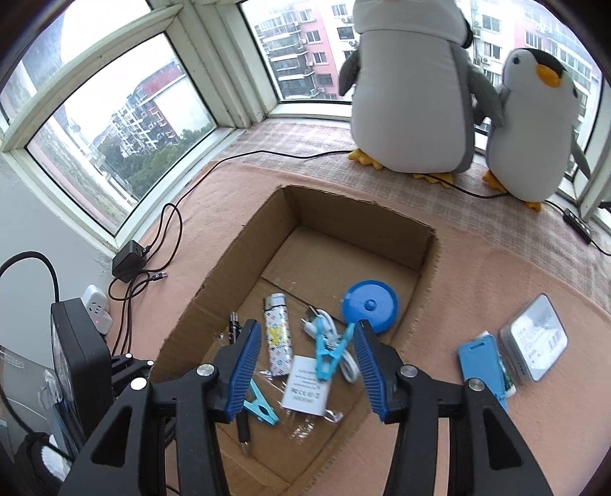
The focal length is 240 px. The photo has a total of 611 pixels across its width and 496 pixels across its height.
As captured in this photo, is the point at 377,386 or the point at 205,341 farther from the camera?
the point at 205,341

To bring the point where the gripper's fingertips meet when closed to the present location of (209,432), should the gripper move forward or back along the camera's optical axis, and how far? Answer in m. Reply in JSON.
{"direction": "back", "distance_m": 0.080}

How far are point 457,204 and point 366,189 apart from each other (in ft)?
0.407

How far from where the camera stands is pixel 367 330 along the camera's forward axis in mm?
104

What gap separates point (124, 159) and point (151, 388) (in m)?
0.494

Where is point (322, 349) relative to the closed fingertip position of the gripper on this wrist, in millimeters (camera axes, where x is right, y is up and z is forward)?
(11, -29, 45)

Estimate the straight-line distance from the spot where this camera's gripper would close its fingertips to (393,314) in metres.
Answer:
0.093

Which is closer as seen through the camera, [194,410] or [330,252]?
[194,410]

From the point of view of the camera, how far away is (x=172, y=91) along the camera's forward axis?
1.129 ft

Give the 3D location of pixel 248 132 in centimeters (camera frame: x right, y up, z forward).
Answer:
(-13.6, 30.9, 47.6)

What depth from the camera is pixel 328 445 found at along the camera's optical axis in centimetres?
15.3

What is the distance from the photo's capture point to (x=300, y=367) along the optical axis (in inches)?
7.13

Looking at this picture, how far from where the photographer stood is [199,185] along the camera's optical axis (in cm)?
41.0

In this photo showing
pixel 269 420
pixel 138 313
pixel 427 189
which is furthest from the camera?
pixel 138 313

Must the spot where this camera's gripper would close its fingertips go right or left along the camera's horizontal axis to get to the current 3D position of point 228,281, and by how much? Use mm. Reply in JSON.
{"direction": "left", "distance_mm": 80}

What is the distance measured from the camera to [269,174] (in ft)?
1.177

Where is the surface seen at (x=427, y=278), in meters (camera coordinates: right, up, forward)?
(0.092, -0.011, 0.164)

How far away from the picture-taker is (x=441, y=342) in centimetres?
18.3

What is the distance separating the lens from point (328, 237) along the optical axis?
0.263 metres

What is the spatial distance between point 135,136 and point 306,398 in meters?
0.538

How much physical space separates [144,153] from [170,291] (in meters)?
0.319

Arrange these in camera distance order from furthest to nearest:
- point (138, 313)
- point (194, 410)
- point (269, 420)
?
point (138, 313)
point (269, 420)
point (194, 410)

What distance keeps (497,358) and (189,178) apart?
573 millimetres

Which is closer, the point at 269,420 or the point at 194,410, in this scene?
the point at 194,410

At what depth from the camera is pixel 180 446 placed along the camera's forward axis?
41 millimetres

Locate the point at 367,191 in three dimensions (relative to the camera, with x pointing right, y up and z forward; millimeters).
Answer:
(80, 96, 293)

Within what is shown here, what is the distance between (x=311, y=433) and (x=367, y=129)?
34.1 centimetres
